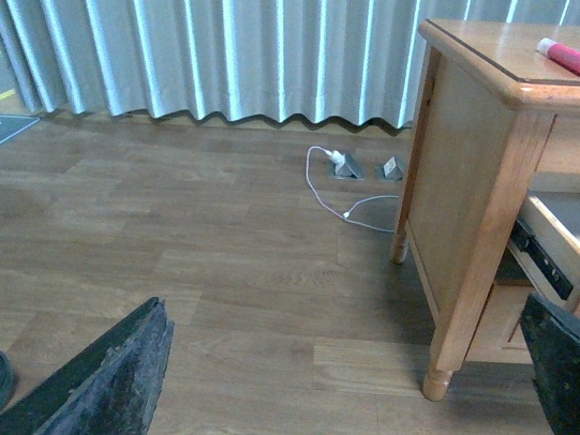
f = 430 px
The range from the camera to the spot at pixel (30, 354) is 76.8 cm.
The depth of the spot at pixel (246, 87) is 165.8 cm.
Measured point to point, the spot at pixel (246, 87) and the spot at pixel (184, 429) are 130.5 cm apart.
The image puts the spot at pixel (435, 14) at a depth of 144.0 cm.
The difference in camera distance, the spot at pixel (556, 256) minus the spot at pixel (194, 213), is -75.3 cm.
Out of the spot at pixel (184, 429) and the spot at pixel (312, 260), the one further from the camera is the spot at pixel (312, 260).
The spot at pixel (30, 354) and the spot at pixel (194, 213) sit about 51.7 cm from each other.
